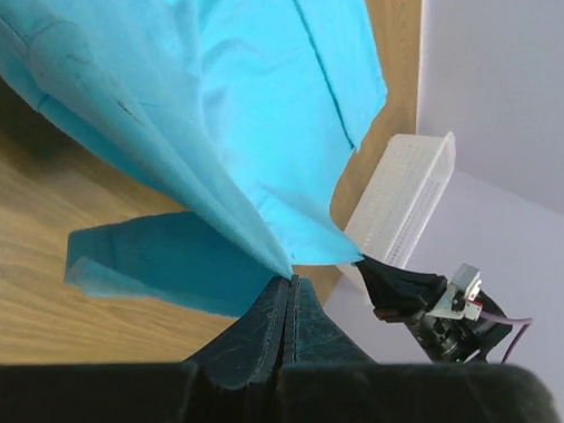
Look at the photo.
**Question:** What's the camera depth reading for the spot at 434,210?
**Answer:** About 102.5 cm.

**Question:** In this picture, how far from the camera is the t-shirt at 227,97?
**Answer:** Maybe 38.4 cm.

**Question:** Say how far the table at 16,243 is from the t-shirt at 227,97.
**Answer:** roughly 19.8 cm

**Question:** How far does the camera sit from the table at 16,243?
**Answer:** About 28.2 cm from the camera.

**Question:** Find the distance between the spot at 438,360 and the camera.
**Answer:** I'd say 59.5 cm.

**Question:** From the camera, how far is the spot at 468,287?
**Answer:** About 52.1 cm.

